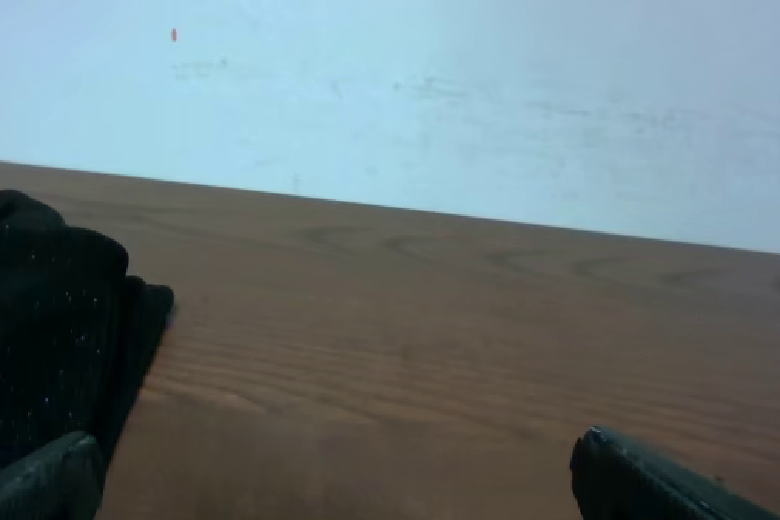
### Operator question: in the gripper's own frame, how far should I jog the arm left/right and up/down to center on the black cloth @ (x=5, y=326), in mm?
174 millimeters to the left, 63 millimeters down

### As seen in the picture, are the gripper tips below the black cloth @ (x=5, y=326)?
yes

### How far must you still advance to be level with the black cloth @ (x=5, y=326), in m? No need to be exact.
0.15 meters

